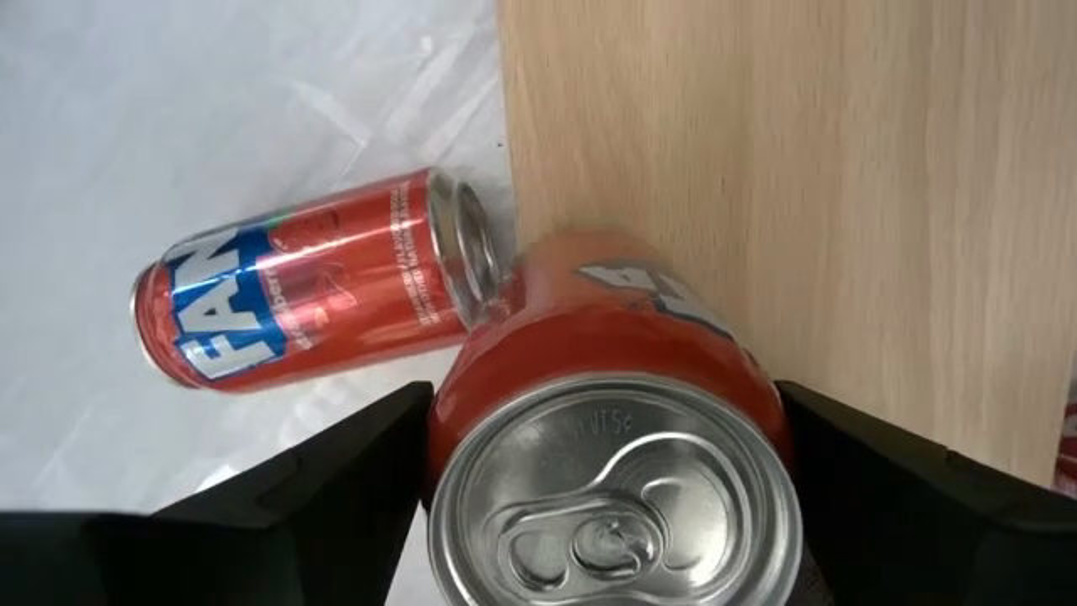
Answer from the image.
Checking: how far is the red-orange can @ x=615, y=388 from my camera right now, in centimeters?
7.7 centimeters
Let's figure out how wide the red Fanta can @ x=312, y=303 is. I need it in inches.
2.3 inches
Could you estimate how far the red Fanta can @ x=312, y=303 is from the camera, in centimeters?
17.8 centimeters
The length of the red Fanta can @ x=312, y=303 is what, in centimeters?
12.5 centimeters
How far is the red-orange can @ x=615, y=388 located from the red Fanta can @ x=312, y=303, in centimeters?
13.3 centimeters
